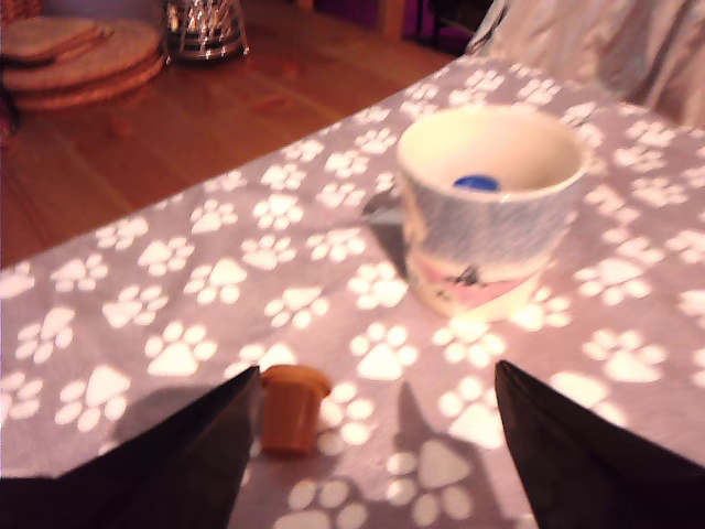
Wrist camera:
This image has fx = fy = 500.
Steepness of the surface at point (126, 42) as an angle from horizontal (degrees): 5 deg
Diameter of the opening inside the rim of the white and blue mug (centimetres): 7.7 cm
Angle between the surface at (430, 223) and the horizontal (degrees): 84 deg
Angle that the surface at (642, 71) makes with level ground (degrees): 90 deg
